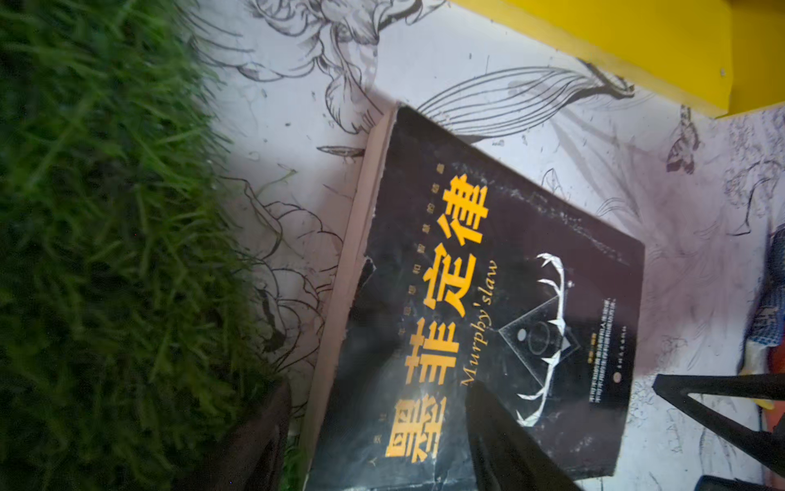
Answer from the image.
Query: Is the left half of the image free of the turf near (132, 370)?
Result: No
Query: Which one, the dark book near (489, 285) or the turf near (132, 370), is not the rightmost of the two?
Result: The turf
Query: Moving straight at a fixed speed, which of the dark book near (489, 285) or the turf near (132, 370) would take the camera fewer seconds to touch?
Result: The turf
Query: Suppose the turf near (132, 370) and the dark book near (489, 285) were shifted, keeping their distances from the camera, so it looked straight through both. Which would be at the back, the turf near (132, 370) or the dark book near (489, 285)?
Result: The dark book
